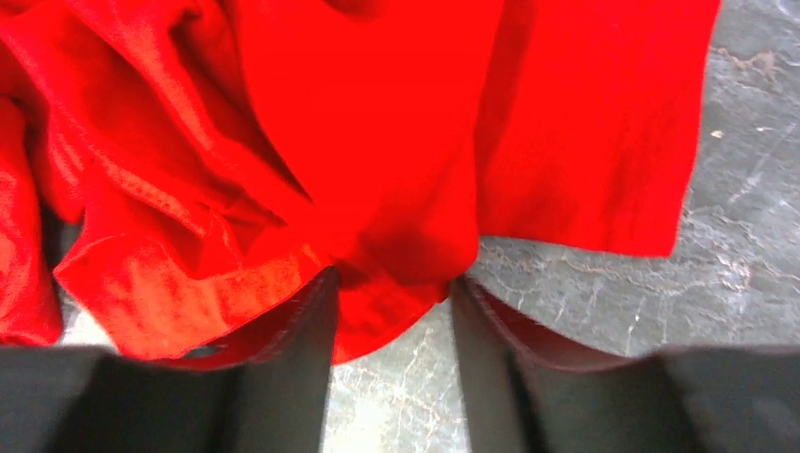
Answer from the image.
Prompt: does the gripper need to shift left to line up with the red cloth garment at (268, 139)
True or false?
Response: True.

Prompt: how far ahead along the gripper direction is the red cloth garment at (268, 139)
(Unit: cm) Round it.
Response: It's 2cm.

